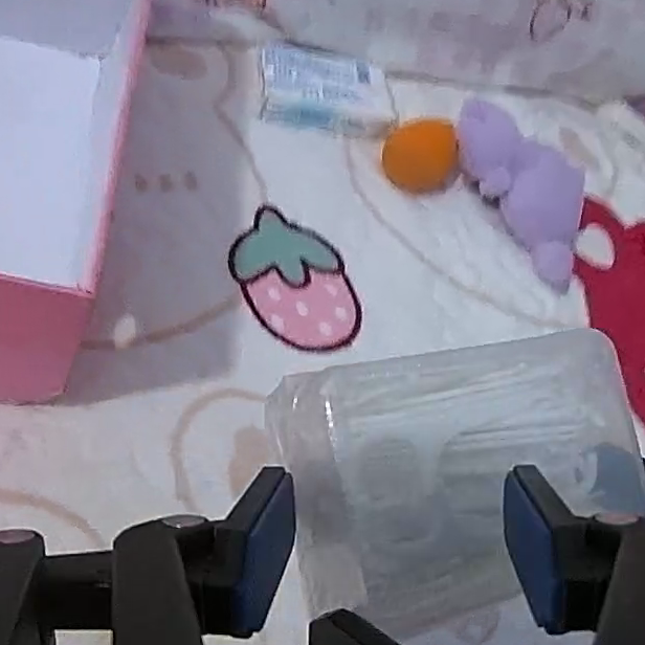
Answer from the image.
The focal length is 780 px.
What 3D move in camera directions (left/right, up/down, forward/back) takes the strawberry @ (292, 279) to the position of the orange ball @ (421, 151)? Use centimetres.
6.6 cm right / 7.4 cm up / 4.8 cm forward

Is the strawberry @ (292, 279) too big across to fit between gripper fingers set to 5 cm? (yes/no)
yes

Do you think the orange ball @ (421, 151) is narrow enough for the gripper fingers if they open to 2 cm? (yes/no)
no

